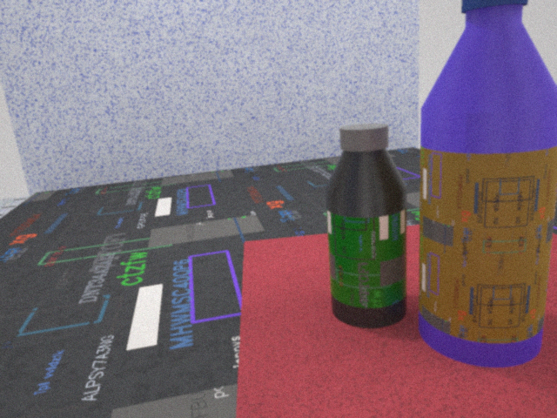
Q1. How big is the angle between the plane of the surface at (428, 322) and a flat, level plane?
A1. 89 deg

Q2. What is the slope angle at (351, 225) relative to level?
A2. 90 deg

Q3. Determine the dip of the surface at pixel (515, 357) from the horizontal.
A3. 90 deg

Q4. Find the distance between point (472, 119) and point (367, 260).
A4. 11 cm

